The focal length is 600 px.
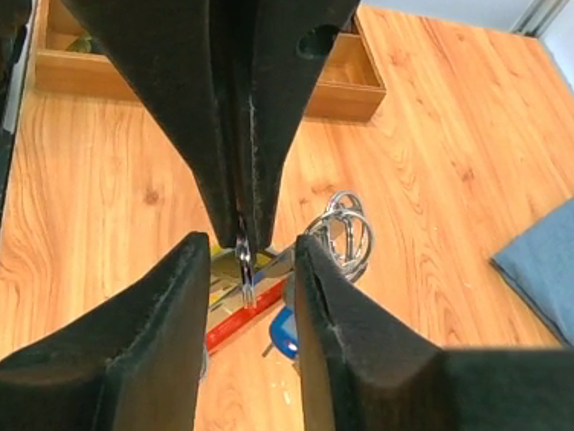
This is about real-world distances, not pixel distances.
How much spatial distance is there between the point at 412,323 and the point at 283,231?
138 millimetres

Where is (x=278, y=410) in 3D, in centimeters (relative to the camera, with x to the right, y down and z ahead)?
(-0.6, 14.1, 44.3)

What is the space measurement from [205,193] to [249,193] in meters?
0.010

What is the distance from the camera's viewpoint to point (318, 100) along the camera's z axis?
61.4 cm

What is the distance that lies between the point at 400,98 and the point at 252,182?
600 millimetres

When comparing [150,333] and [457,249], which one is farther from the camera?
[457,249]

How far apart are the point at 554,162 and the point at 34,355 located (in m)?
0.752

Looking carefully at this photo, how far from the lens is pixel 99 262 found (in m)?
0.462

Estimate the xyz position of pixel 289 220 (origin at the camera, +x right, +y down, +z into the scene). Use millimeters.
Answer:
(2, 4, 545)

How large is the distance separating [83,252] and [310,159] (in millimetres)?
243

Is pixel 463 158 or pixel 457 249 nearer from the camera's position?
pixel 457 249

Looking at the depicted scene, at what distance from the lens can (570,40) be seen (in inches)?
34.63

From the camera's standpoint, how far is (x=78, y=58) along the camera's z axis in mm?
513

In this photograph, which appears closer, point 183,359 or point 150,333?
point 150,333

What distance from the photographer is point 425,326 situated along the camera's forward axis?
528 mm

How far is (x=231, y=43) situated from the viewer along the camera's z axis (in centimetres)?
10.4

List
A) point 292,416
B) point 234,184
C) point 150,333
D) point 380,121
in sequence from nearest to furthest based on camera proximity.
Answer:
1. point 150,333
2. point 234,184
3. point 292,416
4. point 380,121

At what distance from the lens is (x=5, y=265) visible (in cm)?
43.6

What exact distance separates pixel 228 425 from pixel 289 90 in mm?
356

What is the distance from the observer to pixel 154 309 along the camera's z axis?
0.095 metres

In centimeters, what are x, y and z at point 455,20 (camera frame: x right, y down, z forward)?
(26.6, -30.7, 92.0)

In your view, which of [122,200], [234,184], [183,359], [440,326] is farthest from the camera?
[440,326]

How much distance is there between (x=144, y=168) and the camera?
1.724ft
